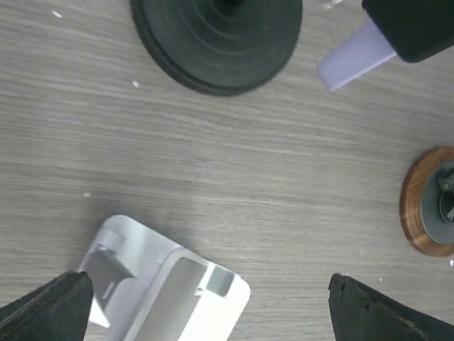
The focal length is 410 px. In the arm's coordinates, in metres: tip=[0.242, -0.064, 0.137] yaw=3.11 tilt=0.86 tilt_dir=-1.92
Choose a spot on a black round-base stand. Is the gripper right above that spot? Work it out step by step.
Black round-base stand: pixel (221, 32)
Spot straight below the gripper: (191, 270)
Offset right in the image ≈ 0.043 m
Offset up in the image ≈ 0.129 m
Image right, in the arm's axes = (cos(yaw), sin(yaw)) = (cos(3.11), sin(3.11)) = (-1.000, 0.032)
Image up, in the arm's axes = (-sin(yaw), cos(yaw)) = (-0.032, -1.000)
Move = offset right · image right + offset up · image up = 0.043 · (-1.000, 0.032) + 0.129 · (-0.032, -1.000) = (-0.047, -0.128) m
Target = tip + move = (0.242, -0.064) + (-0.047, -0.128) = (0.195, -0.192) m
Length of the move = √((-0.047)² + (-0.128)²) = 0.136 m
Lined up (within 0.02 m)? 0.136 ≥ 0.02, so no
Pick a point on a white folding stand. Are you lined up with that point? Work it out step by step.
White folding stand: pixel (146, 303)
Spot straight below the gripper: (191, 270)
Offset right in the image ≈ -0.024 m
Offset up in the image ≈ -0.006 m
Image right, in the arm's axes = (cos(yaw), sin(yaw)) = (cos(3.11), sin(3.11)) = (-1.000, 0.032)
Image up, in the arm's axes = (-sin(yaw), cos(yaw)) = (-0.032, -1.000)
Move = offset right · image right + offset up · image up = -0.024 · (-1.000, 0.032) + (-0.006) · (-0.032, -1.000) = (0.024, 0.005) m
Target = tip + move = (0.242, -0.064) + (0.024, 0.005) = (0.266, -0.059) m
Length of the move = √(0.024² + 0.005²) = 0.025 m
Lined up (within 0.02 m)? 0.025 ≥ 0.02, so no
